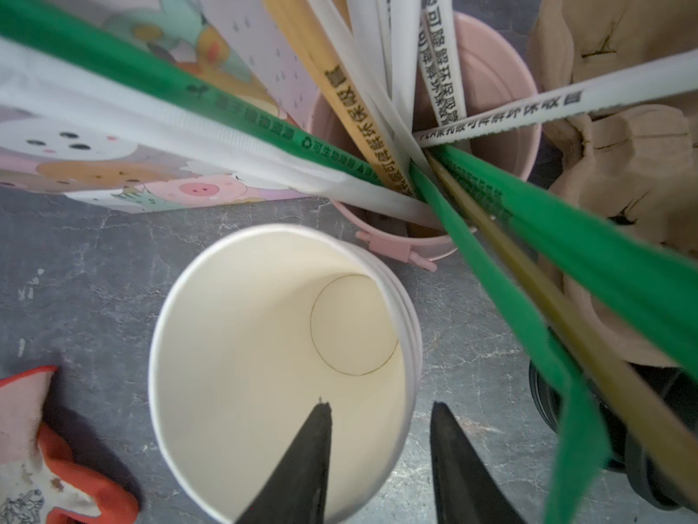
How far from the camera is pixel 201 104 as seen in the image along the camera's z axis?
86mm

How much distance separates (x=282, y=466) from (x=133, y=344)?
27.5 cm

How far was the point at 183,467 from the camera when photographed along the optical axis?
0.101m

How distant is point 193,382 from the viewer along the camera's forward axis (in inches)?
4.53

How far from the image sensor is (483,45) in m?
0.121

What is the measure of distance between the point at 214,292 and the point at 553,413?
0.205 m

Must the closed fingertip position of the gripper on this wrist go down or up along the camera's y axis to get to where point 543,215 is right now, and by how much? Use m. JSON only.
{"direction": "up", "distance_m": 0.061}

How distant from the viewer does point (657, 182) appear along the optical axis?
140 millimetres

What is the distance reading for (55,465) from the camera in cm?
26.4

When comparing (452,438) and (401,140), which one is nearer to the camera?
(452,438)

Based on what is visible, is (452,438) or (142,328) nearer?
(452,438)

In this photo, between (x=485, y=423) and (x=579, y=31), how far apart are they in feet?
0.837

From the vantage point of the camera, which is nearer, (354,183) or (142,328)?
(354,183)

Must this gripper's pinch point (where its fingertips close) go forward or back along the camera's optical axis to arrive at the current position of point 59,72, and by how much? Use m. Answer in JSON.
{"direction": "back", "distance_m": 0.031}

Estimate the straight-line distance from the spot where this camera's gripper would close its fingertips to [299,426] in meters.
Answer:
0.057

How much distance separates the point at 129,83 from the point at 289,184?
0.046m

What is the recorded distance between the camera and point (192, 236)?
0.909ft

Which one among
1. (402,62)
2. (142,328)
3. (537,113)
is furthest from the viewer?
(142,328)

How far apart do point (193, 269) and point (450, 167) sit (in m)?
0.116

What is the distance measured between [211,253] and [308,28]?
0.230ft

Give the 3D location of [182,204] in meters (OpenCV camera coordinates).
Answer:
(-0.139, -0.046, 0.263)

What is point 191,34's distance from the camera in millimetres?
87

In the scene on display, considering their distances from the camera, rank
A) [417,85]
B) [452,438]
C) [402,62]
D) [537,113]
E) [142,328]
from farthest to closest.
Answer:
[142,328], [417,85], [402,62], [537,113], [452,438]

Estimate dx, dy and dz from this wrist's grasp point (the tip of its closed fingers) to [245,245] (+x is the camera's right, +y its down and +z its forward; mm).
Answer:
(-45, -54, 8)

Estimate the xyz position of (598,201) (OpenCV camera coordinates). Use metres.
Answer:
(0.146, -0.033, 0.157)

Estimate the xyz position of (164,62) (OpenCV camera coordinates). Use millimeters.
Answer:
(-48, -48, 80)

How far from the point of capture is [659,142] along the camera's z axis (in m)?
0.135
